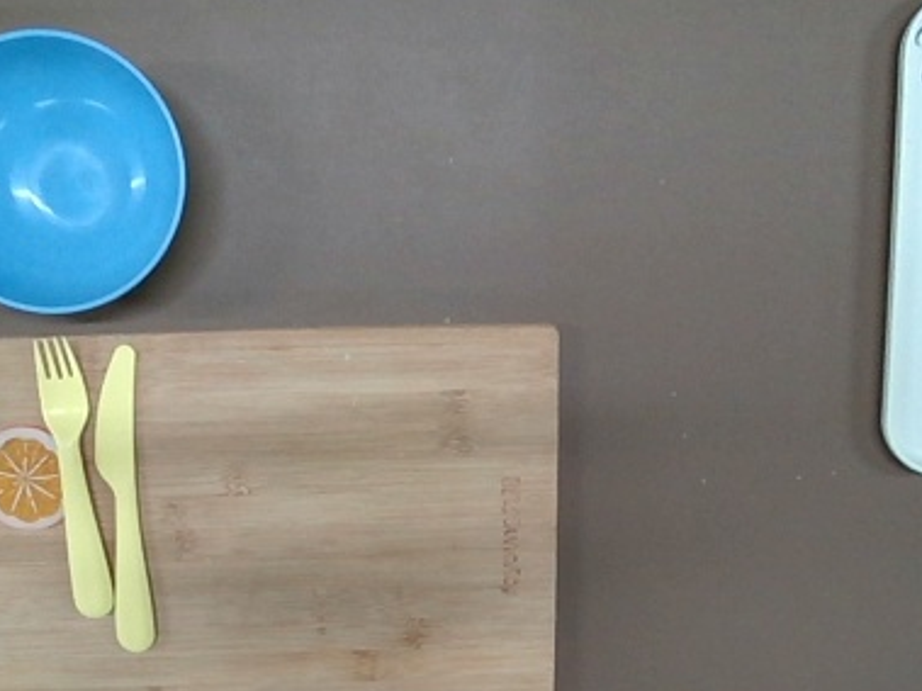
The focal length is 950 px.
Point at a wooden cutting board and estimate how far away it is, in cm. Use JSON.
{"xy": [346, 485], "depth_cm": 53.0}
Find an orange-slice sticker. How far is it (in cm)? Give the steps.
Location: (15, 463)
Edge pixels: (19, 429), (19, 529)
Size in pixels = 529 - 429 = 100 px
Actual size ≈ 5.7 cm
Depth = focal length × actual size / size in pixels = 950 × 5.7 / 100 = 54.1 cm
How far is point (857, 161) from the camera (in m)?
0.511
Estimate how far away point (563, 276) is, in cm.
52.0
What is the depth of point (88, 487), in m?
0.523
